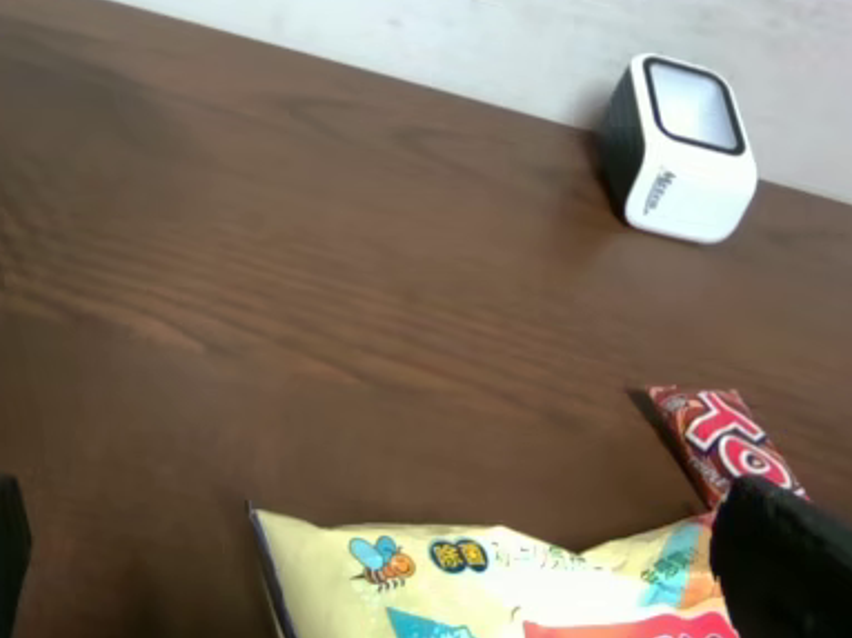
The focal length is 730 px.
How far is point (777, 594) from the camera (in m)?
0.081
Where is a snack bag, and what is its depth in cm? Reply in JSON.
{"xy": [724, 447], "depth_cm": 32.3}
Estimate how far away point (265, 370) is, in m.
0.310
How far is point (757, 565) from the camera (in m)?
0.085
